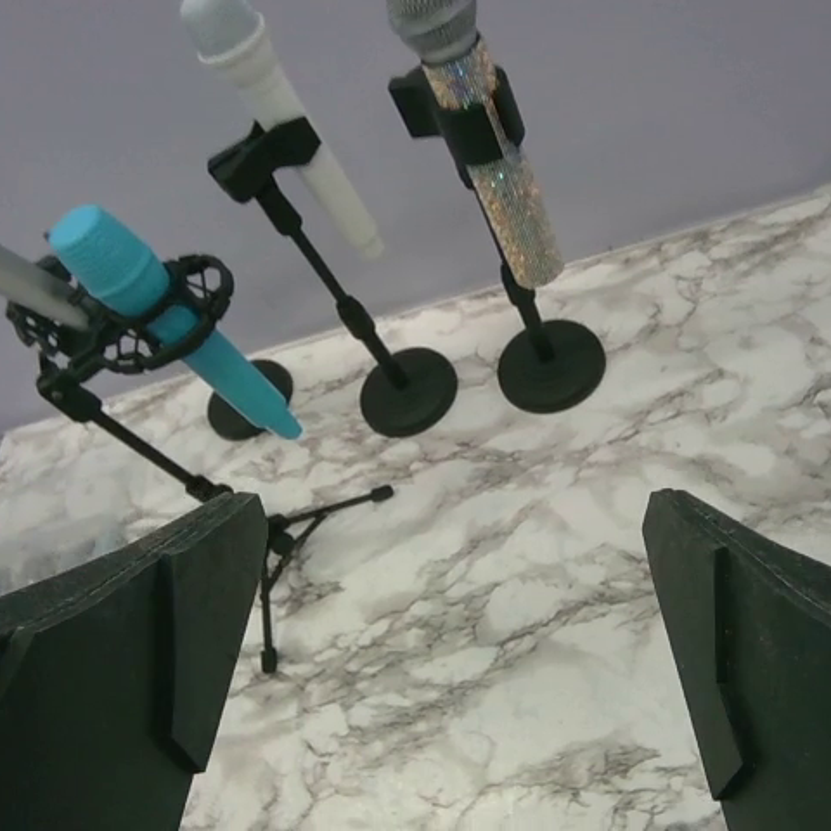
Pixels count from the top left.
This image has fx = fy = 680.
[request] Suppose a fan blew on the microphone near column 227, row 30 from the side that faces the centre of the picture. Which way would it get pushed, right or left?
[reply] Left
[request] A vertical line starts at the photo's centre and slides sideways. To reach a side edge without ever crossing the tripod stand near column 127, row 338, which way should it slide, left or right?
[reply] Right
